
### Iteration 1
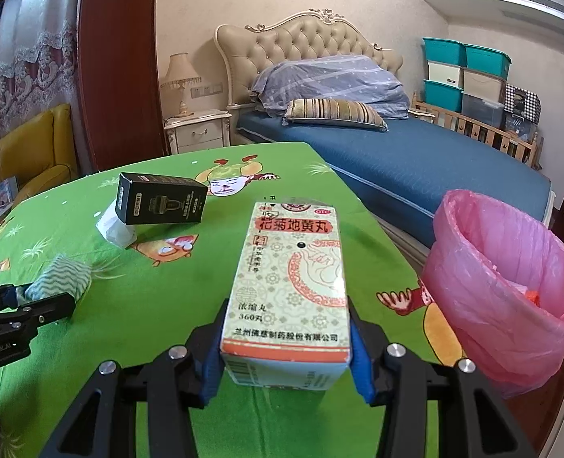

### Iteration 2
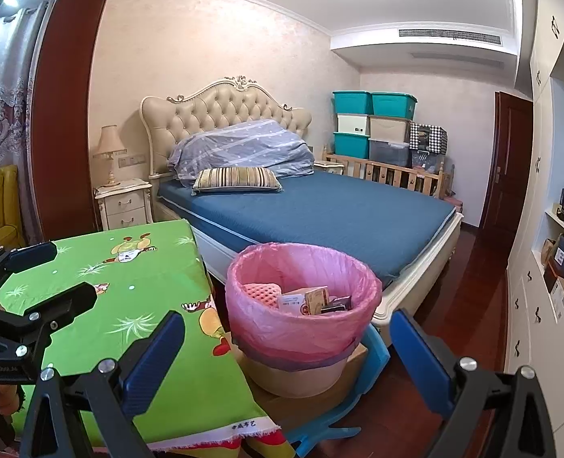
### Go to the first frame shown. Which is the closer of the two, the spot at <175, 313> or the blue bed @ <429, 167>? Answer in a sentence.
Of the spot at <175, 313> and the blue bed @ <429, 167>, the camera is closer to the spot at <175, 313>.

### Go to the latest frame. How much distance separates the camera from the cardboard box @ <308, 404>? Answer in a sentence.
Relative to the camera, the cardboard box @ <308, 404> sits at a depth of 43.8 centimetres.

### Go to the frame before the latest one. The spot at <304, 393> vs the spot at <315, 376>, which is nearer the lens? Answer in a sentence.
Of the spot at <315, 376> and the spot at <304, 393>, the one nearer the lens is the spot at <315, 376>.

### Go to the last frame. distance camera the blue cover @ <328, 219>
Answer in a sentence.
The camera is separated from the blue cover @ <328, 219> by 112.7 centimetres.

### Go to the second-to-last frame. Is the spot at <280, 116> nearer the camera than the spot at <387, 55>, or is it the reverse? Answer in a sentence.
From the camera's viewpoint, the closer of the spot at <280, 116> and the spot at <387, 55> is the spot at <280, 116>.

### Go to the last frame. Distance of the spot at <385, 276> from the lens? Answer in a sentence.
The spot at <385, 276> lies at roughly 74.0 centimetres from the camera.

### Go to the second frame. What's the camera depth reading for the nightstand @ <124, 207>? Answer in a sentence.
The range from the camera to the nightstand @ <124, 207> is 160.7 centimetres.

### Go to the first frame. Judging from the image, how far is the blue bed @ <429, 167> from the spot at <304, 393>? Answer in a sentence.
The distance separating the blue bed @ <429, 167> and the spot at <304, 393> is roughly 90.2 centimetres.

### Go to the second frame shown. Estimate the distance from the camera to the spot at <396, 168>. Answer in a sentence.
The z-distance from the camera to the spot at <396, 168> is 289.1 centimetres.

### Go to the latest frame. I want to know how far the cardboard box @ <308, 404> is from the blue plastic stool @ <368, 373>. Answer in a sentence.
The cardboard box @ <308, 404> and the blue plastic stool @ <368, 373> sit about 16.6 centimetres from each other.

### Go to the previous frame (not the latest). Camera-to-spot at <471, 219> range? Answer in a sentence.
In camera coordinates, the spot at <471, 219> has a depth of 26.0 centimetres.

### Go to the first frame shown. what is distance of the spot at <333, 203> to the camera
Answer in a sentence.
The camera's distance to the spot at <333, 203> comes out to 27.5 centimetres.

